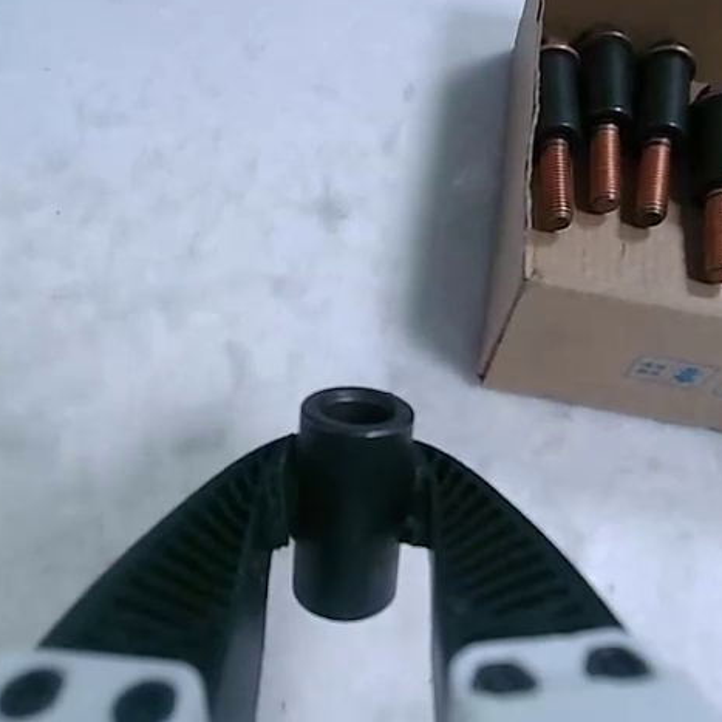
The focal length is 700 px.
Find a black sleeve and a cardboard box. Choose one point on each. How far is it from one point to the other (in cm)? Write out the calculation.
Black sleeve: at (354, 446), depth ≈ 11.3 cm
Cardboard box: at (620, 351), depth ≈ 16.3 cm
Gap across the image ≈ 6.2 cm
Depth gap = 16.3 − 11.3 = 5.0 cm
Total distance = √(gap across the image² + depth gap²) = √(6.2² + 5.0²) = 8.0 cm
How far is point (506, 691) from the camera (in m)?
0.075
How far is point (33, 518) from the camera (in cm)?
17.3
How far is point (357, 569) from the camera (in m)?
0.121
